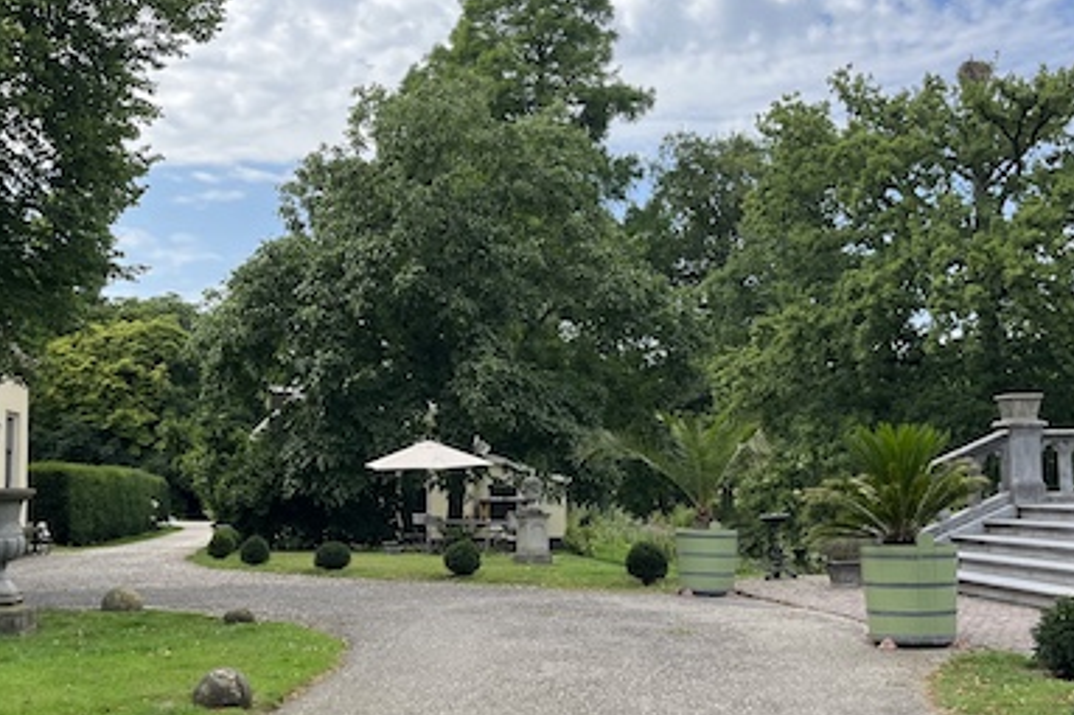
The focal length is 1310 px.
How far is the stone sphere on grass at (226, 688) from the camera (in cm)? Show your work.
Edges: (191, 692), (253, 692)
Real span: about 37.4 cm
Apparent span = 253 - 191 = 62 px
Depth = focal length * real span / apparent span = 1310 * 37.4 / 62 = 790.2 cm
